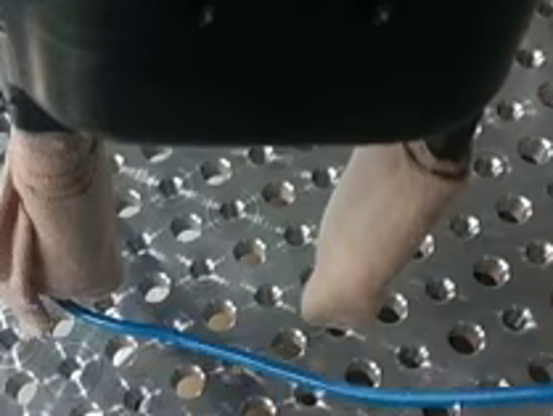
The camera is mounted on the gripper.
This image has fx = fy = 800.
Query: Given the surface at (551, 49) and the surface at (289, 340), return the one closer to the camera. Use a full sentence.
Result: Of the surface at (289, 340) and the surface at (551, 49), the one nearer the lens is the surface at (289, 340).
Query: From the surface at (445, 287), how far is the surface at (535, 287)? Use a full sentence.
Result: The estimated distance from the surface at (535, 287) to the surface at (445, 287) is 0.022 metres.
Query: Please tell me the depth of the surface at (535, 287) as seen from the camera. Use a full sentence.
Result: The estimated depth of the surface at (535, 287) from the camera is 0.220 metres.
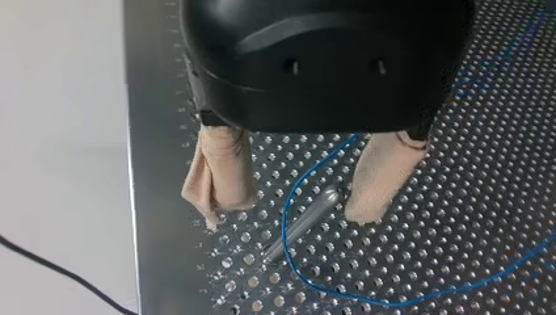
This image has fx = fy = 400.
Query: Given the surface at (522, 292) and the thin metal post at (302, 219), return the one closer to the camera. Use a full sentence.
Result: Of the thin metal post at (302, 219) and the surface at (522, 292), the one nearer the lens is the thin metal post at (302, 219).
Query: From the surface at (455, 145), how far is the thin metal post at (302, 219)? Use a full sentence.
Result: The estimated distance from the thin metal post at (302, 219) to the surface at (455, 145) is 0.305 metres.
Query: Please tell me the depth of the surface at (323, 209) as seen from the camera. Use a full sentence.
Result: The estimated depth of the surface at (323, 209) from the camera is 0.241 metres.
